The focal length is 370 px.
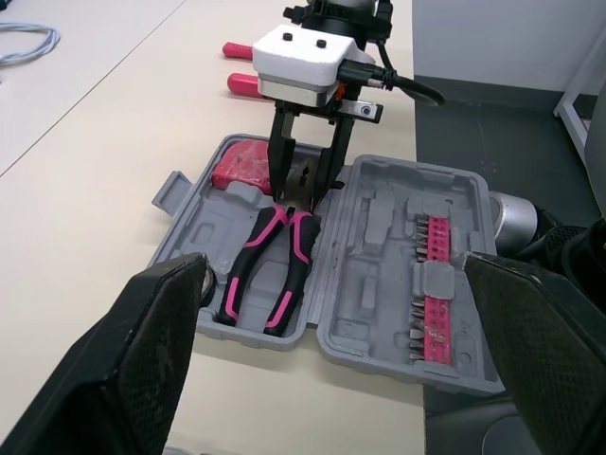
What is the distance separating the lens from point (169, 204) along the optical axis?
0.291m

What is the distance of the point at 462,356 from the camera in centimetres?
24.5

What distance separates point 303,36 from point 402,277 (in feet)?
0.587

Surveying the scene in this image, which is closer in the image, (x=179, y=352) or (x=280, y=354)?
(x=179, y=352)

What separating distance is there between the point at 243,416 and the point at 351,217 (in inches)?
6.39

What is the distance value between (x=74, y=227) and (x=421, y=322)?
0.946 ft

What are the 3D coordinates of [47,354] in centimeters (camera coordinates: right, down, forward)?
(-17.2, 8.3, 24.4)

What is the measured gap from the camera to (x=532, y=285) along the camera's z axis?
73 millimetres

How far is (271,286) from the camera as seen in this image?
27.1 cm

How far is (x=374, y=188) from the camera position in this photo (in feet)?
1.126

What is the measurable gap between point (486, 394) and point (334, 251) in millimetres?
130

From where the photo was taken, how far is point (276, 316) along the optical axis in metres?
0.241

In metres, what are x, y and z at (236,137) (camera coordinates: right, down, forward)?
(-0.069, -0.089, 0.363)

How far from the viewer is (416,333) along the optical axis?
9.62 inches

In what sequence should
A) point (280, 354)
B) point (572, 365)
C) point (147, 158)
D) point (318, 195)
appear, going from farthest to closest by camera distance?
1. point (147, 158)
2. point (318, 195)
3. point (280, 354)
4. point (572, 365)

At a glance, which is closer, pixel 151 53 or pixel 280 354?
pixel 280 354

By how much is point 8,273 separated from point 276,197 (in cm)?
21.5

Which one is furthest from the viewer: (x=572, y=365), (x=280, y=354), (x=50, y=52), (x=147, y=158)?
(x=50, y=52)

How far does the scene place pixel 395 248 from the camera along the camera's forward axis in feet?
0.985

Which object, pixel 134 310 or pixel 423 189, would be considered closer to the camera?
pixel 134 310

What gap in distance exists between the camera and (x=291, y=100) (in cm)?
20.9

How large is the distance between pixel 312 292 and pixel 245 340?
5.4 cm

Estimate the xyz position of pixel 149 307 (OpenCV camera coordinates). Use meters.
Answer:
(-0.028, 0.014, 0.067)
